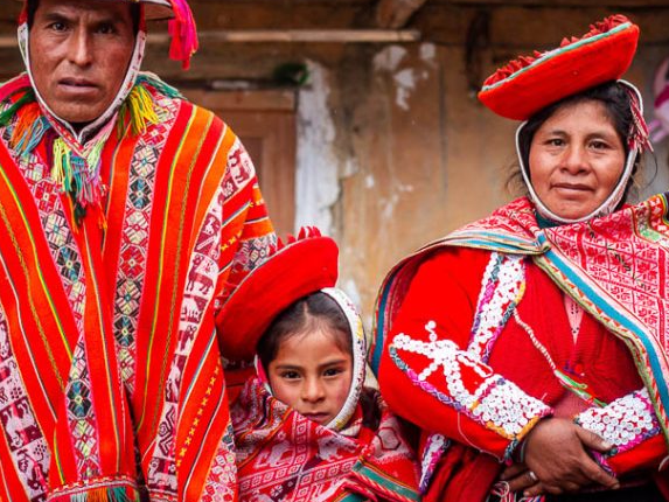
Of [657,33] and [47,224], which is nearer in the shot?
[47,224]

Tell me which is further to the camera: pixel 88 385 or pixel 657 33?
pixel 657 33

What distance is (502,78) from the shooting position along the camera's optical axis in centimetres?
264

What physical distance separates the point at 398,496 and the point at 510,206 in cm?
70

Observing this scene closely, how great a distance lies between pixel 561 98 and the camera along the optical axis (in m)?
2.63

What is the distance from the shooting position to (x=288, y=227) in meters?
5.52

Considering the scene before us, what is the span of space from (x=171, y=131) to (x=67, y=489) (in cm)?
78

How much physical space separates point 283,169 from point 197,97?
19.8 inches

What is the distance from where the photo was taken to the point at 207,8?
5.39 meters

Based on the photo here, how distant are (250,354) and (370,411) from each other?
1.00 feet

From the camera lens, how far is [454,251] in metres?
2.66

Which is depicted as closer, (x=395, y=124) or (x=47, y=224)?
(x=47, y=224)

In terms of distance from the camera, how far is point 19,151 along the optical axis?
2.54 metres

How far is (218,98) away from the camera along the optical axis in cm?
544

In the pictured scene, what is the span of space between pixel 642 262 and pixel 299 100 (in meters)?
3.09

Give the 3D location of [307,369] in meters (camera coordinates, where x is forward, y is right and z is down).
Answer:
(2.71, -0.06, 0.26)

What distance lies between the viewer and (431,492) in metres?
2.56

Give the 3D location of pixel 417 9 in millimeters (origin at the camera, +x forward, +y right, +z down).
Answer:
(5181, 355, -1031)

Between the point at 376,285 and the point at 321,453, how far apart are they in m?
2.88

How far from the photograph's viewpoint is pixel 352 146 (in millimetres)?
5463

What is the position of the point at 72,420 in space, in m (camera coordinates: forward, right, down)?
(2.42, -0.52, 0.34)
